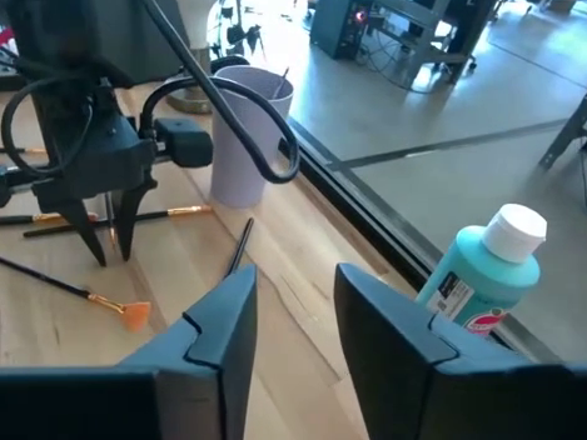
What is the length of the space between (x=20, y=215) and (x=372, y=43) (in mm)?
3641

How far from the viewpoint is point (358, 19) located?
329.0 cm

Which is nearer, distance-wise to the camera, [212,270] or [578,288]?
[212,270]

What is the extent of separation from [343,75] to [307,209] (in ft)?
9.883

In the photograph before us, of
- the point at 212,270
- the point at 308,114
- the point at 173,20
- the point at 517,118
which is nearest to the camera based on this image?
the point at 173,20

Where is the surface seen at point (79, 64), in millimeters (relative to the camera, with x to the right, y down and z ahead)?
(-127, -92, 230)

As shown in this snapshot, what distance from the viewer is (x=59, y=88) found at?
0.840 feet

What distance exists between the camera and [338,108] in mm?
2743

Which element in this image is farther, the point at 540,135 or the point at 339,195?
the point at 540,135

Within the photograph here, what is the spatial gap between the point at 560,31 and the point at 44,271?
21.210ft

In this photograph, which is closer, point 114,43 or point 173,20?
point 114,43

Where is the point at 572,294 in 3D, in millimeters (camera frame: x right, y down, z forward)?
(1184, 317, 1804)

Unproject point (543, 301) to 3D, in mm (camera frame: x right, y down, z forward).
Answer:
(1023, 336, 1733)

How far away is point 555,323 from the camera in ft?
5.419

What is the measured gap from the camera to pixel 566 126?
2.573m

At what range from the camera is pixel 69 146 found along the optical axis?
24.7 centimetres

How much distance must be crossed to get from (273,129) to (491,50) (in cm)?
517.4

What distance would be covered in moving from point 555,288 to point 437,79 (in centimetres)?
229.6

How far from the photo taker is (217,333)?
0.067 m

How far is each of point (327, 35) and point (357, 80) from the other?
0.569 m

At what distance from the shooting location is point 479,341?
0.066m

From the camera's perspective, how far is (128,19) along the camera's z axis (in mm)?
212

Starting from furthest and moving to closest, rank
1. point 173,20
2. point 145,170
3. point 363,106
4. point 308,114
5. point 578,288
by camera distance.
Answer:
point 363,106 → point 308,114 → point 578,288 → point 145,170 → point 173,20
